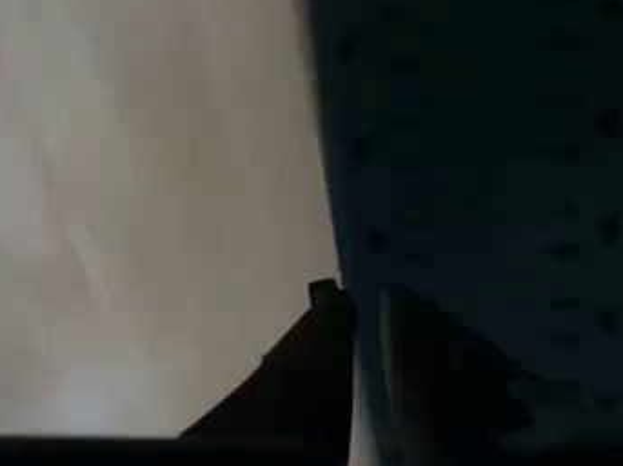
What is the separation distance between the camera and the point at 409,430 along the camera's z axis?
3.38 inches

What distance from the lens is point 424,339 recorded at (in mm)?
82

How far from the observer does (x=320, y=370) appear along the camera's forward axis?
72 mm

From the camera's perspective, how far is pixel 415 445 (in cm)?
8.3

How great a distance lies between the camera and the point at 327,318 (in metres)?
0.089

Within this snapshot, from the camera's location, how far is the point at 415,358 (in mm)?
81

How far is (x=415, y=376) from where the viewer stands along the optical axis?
0.081 m
